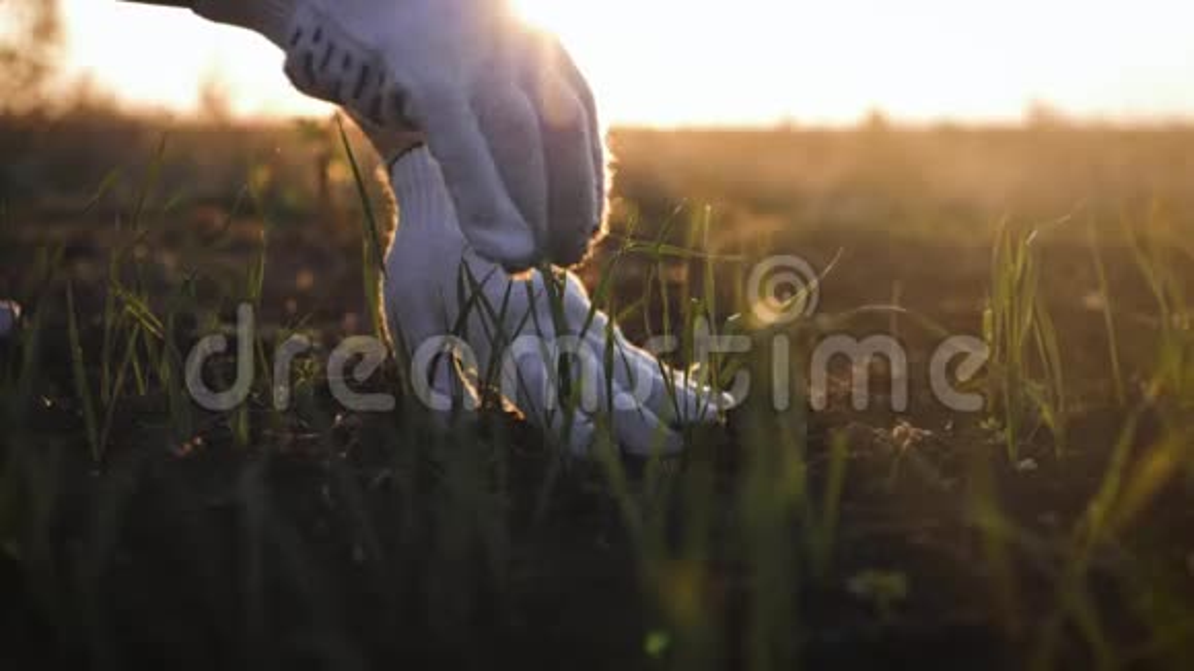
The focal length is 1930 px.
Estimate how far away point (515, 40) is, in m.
0.82
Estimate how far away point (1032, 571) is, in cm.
76.6
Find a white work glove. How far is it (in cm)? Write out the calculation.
Pixel: (523, 330)
Opposite edges: (396, 239), (680, 445)
Size in pixels = √((680 − 396)² + (445 − 239)²) = 351 px
Physical size ≈ 17.0 cm
Depth = focal length × physical size / size in pixels = 1930 × 17.0 / 351 = 93.5 cm
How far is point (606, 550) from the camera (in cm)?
79.5
